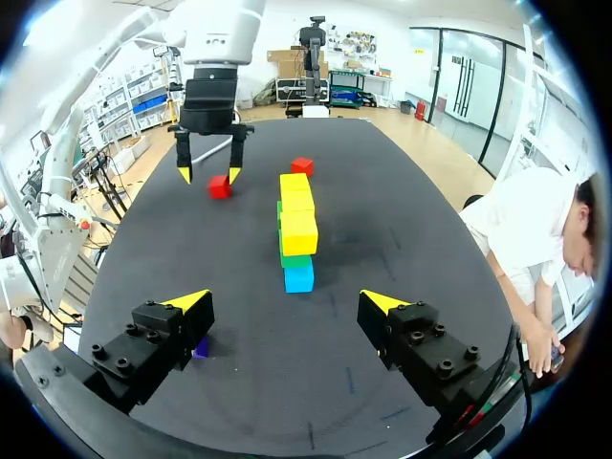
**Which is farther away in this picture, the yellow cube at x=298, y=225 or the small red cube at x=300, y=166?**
The small red cube.

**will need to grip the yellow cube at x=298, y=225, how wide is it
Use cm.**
Approx. 3.0 cm.

